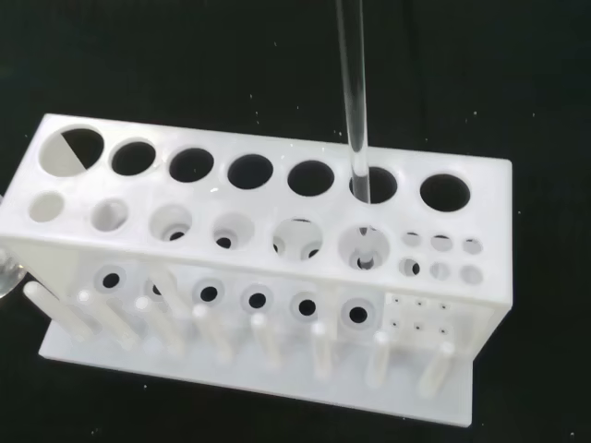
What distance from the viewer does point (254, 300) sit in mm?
320

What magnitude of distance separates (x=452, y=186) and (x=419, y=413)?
142mm

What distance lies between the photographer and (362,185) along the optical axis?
250 mm

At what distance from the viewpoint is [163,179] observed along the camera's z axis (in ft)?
0.854

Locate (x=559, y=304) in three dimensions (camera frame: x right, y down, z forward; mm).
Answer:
(143, 45, 312)

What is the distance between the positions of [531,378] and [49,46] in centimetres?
40.8

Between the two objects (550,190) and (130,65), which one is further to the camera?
(130,65)

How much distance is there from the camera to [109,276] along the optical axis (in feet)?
1.094

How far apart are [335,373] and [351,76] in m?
0.160

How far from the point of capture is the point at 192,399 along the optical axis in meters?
0.297

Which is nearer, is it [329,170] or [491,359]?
[329,170]

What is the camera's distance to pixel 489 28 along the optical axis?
0.422 m

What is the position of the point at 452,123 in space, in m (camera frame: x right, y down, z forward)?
(0.104, -0.067, 0.380)

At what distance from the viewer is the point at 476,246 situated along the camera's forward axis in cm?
23.4

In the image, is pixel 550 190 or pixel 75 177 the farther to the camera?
pixel 550 190

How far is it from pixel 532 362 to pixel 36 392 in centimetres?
26.3

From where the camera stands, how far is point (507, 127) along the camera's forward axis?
1.230ft
